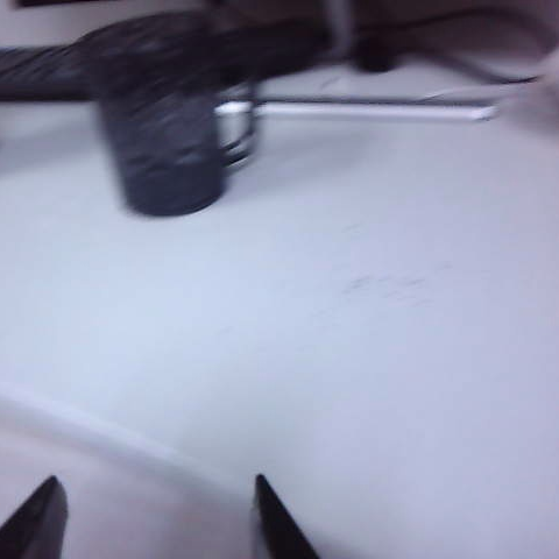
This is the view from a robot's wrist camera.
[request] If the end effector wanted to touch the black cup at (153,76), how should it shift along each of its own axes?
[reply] Move the gripper 2.5cm left, 2.6cm up and 23.1cm forward.
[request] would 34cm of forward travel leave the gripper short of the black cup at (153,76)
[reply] no
